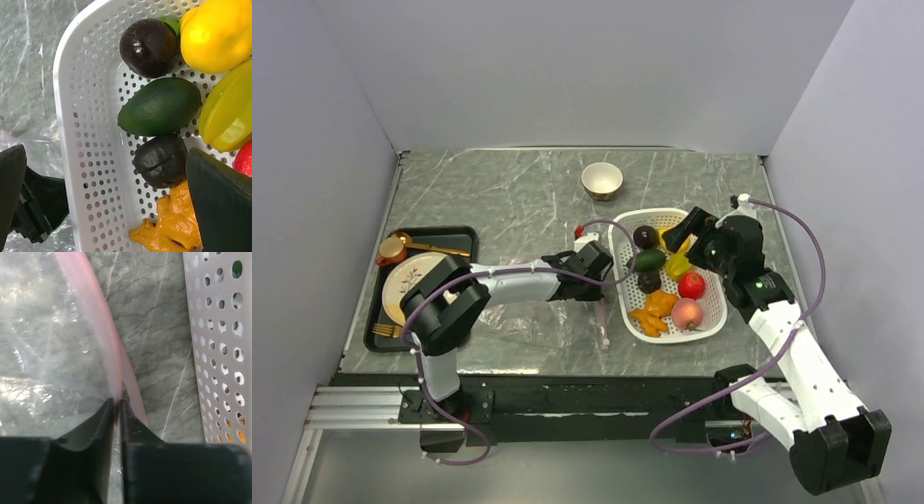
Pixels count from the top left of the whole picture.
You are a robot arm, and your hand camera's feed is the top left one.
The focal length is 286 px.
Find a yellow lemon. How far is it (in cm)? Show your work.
Position in the image: (221, 31)
Opposite edges: (201, 4), (239, 64)
Size in the image = sqrt((239 - 201)^2 + (64 - 4)^2) = 71 px
Actual size ≈ 6.6 cm
Distance from the camera = focal length * actual size / size in the image = 286 * 6.6 / 71 = 26.6 cm
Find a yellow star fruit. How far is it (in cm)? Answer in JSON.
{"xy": [239, 111], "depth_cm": 24.4}
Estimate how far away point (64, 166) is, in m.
0.309
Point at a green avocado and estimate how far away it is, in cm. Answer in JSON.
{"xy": [159, 106], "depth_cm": 28.6}
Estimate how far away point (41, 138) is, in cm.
45.8
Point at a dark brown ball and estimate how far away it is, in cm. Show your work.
Position in the image: (148, 47)
Opposite edges: (131, 24), (169, 72)
Size in the image = sqrt((169 - 131)^2 + (72 - 24)^2) = 61 px
Actual size ≈ 6.6 cm
Distance from the camera = focal length * actual size / size in the image = 286 * 6.6 / 61 = 30.9 cm
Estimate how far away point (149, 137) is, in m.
0.317
